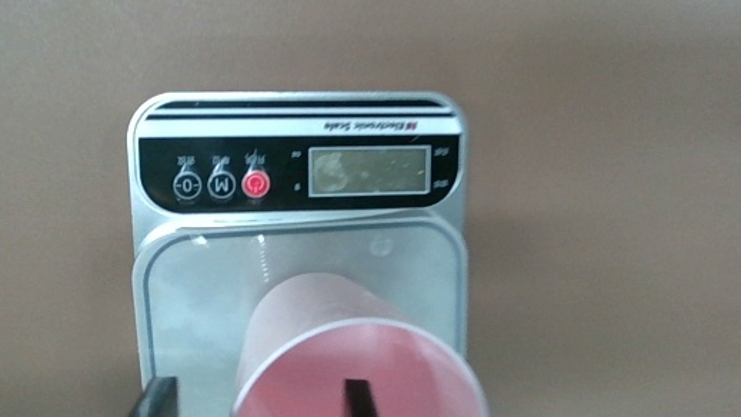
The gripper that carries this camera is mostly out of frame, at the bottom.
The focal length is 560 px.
For alignment with the cup, the direction of travel is right.
The side-to-side move that centers the gripper on the red button is 0.6 centimeters left.
The gripper, to aim squarely at the cup, must move in the image up.
Per the wrist feed, pointing the jaws at the red button needs a move up.
In the pointing direction, the distance still to close between the jaws and the red button is 7.7 centimeters.
